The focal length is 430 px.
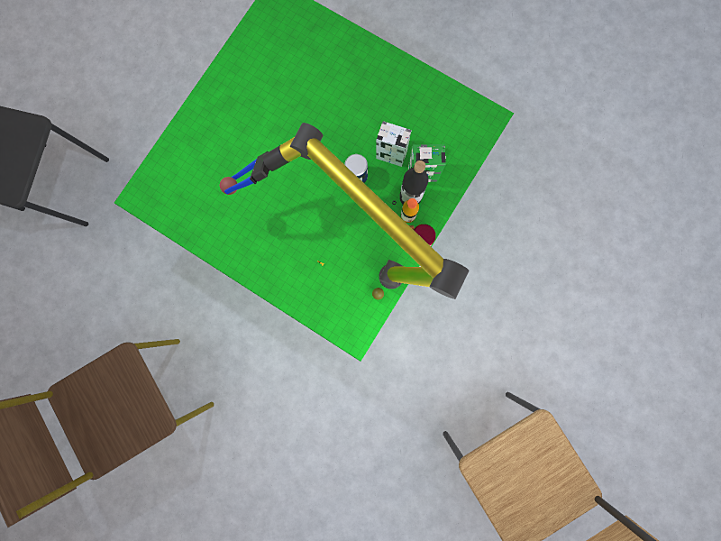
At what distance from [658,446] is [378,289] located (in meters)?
1.816

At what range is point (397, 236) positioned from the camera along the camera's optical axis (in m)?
0.972

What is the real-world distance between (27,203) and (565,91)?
9.120ft

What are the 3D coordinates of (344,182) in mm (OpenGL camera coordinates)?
(-38, 213, -1033)

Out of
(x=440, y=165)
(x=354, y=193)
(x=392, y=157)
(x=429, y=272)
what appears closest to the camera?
(x=429, y=272)

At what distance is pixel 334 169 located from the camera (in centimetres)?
104.5

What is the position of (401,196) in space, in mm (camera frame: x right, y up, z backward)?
(135, 246, -1404)

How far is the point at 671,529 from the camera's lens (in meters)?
2.091

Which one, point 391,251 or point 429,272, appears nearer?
point 429,272

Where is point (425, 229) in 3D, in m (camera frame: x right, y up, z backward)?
(0.206, 0.129, -1.339)

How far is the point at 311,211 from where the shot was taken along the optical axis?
1.470 m

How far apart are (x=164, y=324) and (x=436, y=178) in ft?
5.487

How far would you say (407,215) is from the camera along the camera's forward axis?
1.365 m

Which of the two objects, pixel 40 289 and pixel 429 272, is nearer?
pixel 429 272

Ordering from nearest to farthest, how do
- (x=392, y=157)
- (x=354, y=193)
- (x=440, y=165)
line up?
(x=354, y=193)
(x=440, y=165)
(x=392, y=157)

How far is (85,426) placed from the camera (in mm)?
1779

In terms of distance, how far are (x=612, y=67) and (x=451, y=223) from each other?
4.170 feet

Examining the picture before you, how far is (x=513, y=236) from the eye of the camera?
2.279 m

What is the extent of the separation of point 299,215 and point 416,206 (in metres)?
0.411

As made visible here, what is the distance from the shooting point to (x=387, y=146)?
4.426ft

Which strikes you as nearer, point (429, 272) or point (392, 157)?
point (429, 272)

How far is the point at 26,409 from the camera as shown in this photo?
165.1 centimetres

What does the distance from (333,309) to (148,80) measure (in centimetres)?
195.1
